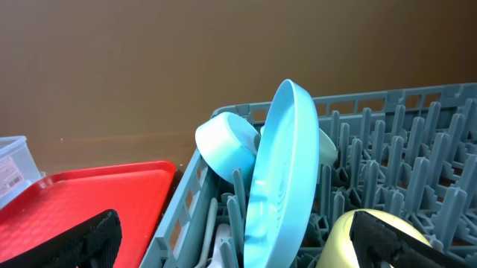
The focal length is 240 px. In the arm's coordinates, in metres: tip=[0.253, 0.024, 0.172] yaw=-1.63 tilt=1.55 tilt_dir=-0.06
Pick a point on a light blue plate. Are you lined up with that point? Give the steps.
Light blue plate: pixel (297, 123)
Going straight down, the gripper lands: below the image
Error right in the image ≈ 0.041 m
Error up in the image ≈ 0.075 m
Image right, in the arm's axes = (cos(yaw), sin(yaw)) = (cos(-1.63), sin(-1.63)) = (-0.059, -0.998)
Image up, in the arm's axes = (-sin(yaw), cos(yaw)) = (0.998, -0.059)
Move = error right × image right + error up × image up = 0.041 × (-0.059, -0.998) + 0.075 × (0.998, -0.059) = (0.072, -0.045) m
Goal = tip + move = (0.253, 0.024) + (0.072, -0.045) = (0.325, -0.021) m
Distance to move = √(0.072² + (-0.045)²) = 0.085 m
Lined up (within 0.02 m)? 0.085 ≥ 0.02, so no
